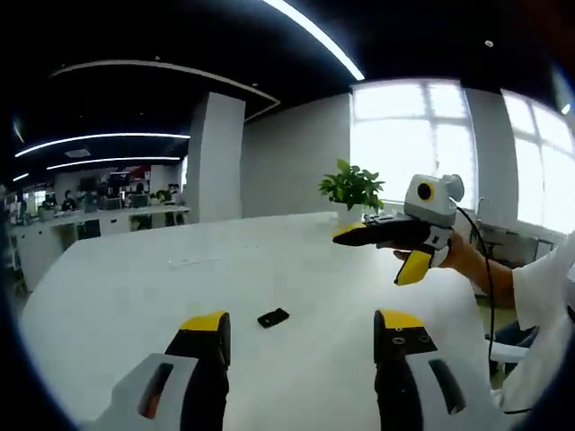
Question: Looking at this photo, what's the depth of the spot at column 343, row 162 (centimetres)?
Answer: 105.5

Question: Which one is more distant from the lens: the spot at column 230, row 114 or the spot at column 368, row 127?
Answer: spot at column 230, row 114

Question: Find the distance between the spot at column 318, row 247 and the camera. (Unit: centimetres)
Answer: 59.3

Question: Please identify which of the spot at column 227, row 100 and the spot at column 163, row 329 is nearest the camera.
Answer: spot at column 163, row 329

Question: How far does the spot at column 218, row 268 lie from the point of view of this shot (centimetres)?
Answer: 38.6

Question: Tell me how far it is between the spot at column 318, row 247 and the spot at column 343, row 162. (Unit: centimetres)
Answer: 67.2

